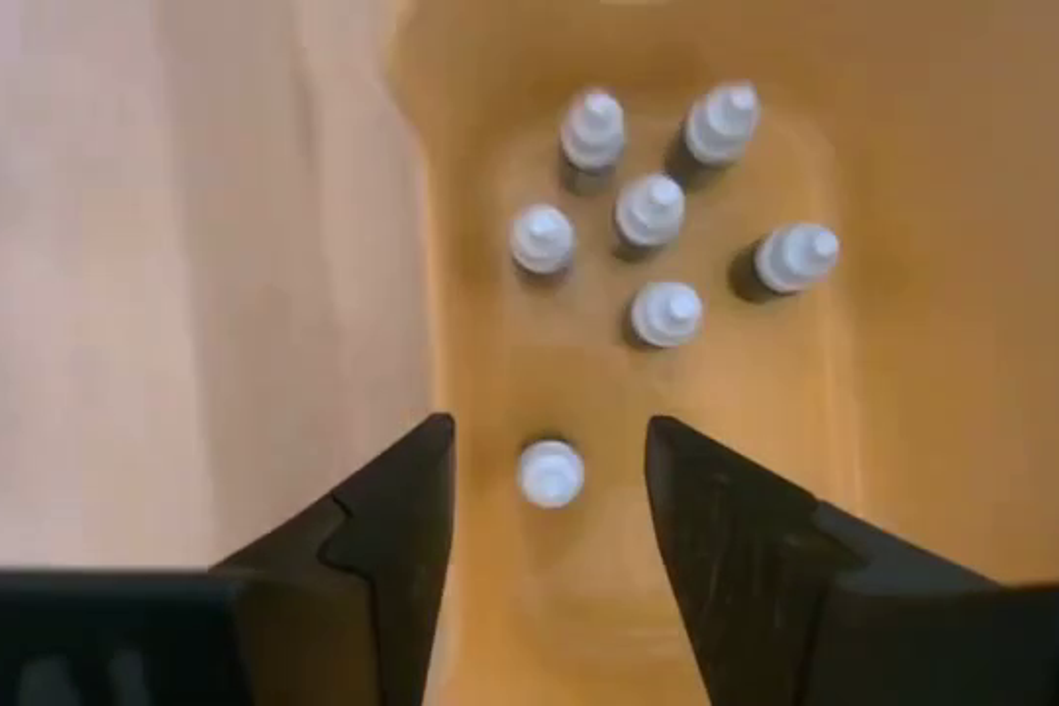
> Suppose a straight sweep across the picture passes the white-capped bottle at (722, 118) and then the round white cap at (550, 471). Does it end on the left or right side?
left
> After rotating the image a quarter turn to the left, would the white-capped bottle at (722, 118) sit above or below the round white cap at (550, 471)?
above
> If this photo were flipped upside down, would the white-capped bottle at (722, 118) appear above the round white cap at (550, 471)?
no
